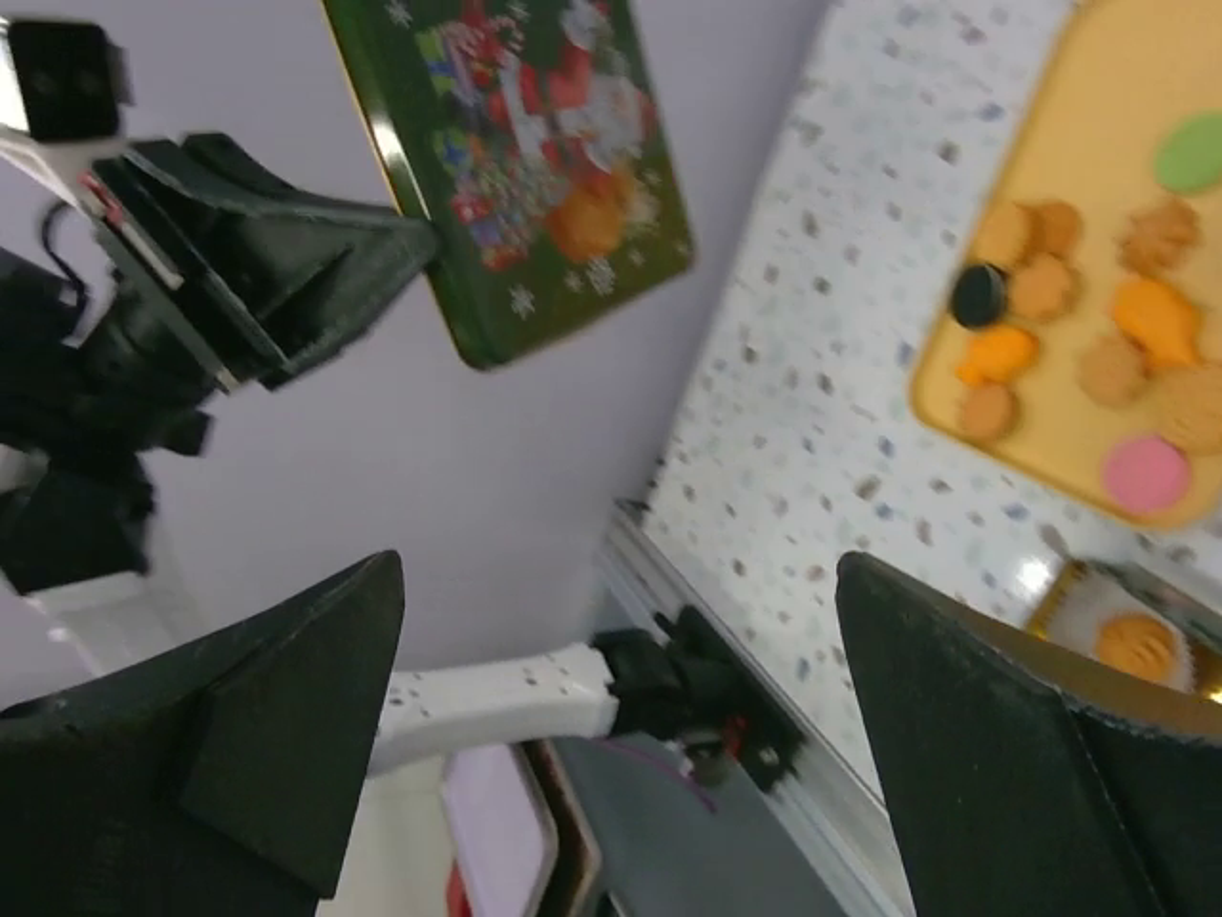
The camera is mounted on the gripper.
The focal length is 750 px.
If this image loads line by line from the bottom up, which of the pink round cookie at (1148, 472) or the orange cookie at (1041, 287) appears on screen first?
the pink round cookie
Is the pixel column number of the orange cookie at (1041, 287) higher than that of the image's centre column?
yes
